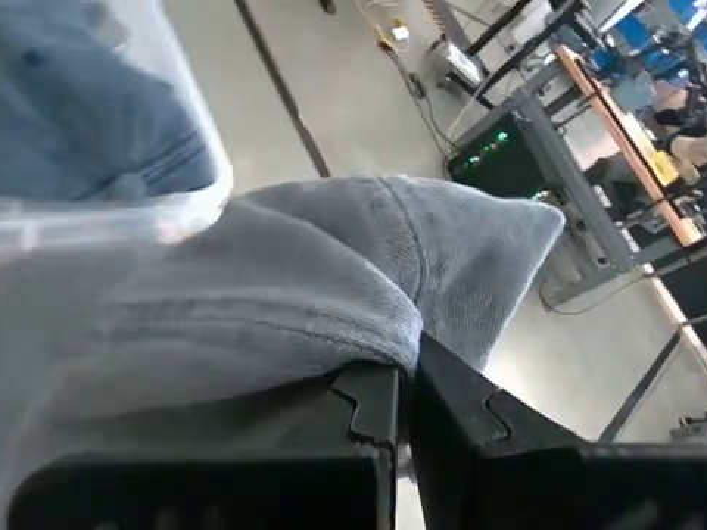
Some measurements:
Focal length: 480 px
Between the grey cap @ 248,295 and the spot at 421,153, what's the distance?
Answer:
Approximately 2.76 metres.
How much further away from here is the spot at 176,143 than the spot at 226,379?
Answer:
Approximately 0.19 metres.
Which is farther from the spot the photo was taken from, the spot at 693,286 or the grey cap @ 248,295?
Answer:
The spot at 693,286.
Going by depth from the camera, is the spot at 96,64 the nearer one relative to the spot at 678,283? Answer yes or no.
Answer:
Yes.
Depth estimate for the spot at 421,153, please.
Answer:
Approximately 2.74 metres.
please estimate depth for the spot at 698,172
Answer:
Approximately 2.44 metres.
